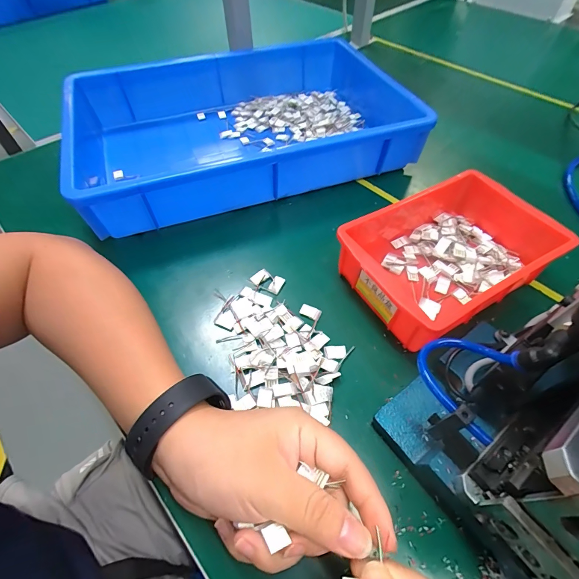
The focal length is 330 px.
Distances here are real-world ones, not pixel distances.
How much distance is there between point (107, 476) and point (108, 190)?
13.37 inches

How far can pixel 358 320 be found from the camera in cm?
32.8

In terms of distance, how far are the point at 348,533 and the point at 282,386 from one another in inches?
4.99

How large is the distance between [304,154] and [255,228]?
0.329 ft

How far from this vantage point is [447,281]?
341mm

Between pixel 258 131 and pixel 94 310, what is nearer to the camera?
pixel 94 310

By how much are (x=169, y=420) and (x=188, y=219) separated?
0.25 m

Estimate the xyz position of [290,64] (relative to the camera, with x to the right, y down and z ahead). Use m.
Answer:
(0.002, -0.350, 0.508)

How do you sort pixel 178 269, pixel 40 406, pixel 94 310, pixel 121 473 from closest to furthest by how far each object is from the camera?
pixel 94 310 → pixel 178 269 → pixel 121 473 → pixel 40 406

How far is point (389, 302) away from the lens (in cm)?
30.5

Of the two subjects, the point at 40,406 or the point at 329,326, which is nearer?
the point at 329,326

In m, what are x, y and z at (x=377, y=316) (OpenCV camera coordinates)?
(0.088, 0.027, 0.325)

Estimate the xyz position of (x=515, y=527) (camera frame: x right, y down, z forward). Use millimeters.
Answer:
(122, 128, 176)

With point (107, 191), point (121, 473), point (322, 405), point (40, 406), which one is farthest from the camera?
point (40, 406)

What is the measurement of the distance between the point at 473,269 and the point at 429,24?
831 millimetres

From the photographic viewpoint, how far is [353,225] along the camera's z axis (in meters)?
0.32

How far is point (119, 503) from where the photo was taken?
15.05 inches

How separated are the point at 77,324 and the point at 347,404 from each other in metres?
0.22

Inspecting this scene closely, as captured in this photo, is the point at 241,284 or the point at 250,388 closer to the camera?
the point at 250,388

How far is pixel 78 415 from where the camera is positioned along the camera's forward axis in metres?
0.89

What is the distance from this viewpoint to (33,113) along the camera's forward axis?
0.73 meters

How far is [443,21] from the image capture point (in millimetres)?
846

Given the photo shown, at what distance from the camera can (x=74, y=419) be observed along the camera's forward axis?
882 millimetres
